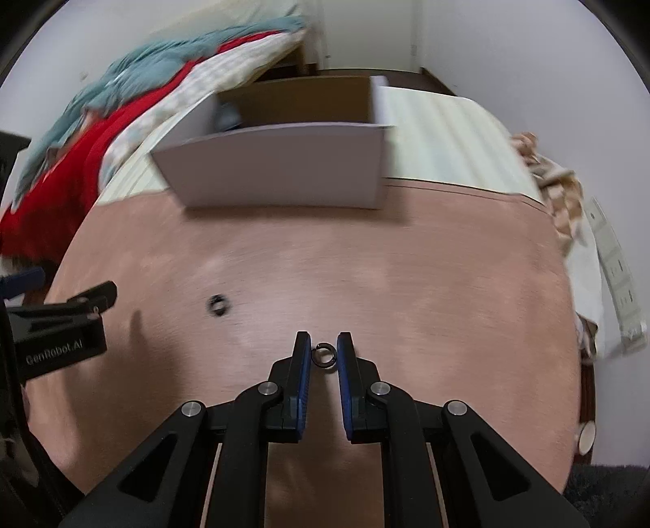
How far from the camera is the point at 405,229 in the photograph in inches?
6.81

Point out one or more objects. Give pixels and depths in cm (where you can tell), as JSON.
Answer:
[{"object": "open white cardboard box", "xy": [280, 171], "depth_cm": 16.2}, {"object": "pale striped cloth", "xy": [447, 134], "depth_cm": 23.9}, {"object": "small dark open ring", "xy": [324, 356]}]

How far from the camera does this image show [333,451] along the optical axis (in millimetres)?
108

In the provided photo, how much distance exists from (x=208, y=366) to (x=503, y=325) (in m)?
0.190

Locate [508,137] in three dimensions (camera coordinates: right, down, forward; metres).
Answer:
(0.261, -0.195, 0.239)

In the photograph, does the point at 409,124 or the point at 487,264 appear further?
the point at 409,124

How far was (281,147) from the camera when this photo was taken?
14.3 cm

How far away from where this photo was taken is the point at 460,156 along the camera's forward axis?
21.8cm

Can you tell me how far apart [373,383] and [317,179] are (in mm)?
137

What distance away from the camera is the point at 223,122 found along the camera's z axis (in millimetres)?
194

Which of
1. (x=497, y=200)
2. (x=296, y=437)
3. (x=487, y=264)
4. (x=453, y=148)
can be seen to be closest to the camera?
(x=296, y=437)

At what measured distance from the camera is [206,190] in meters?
0.184

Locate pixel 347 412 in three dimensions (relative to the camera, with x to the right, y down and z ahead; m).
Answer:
(0.008, 0.043, 0.070)

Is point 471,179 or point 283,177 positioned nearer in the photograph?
point 283,177

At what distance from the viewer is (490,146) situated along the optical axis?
0.227 m

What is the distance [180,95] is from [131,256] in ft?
1.640

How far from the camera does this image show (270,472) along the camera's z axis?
0.336 feet

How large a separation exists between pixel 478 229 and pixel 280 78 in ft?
7.506
